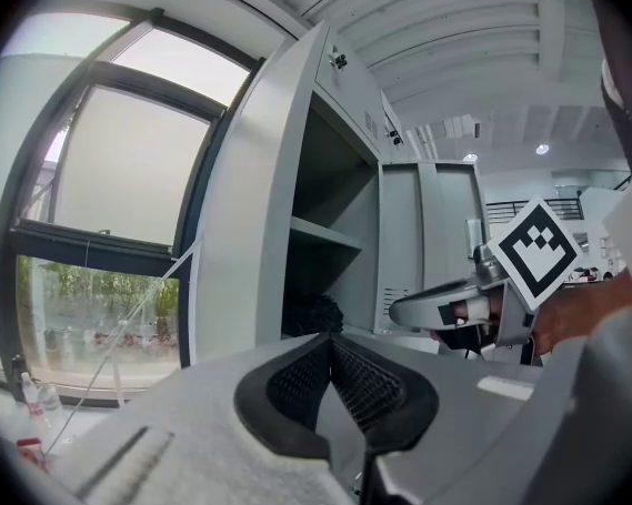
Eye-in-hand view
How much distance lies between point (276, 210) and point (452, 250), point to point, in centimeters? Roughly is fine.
37 centimeters
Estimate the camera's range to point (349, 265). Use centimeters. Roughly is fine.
43 centimeters
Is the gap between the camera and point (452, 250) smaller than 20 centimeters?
no
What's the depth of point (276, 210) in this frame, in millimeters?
169 millimeters
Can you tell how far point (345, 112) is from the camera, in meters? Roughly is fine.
0.28 meters
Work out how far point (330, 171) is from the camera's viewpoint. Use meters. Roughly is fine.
0.47 meters
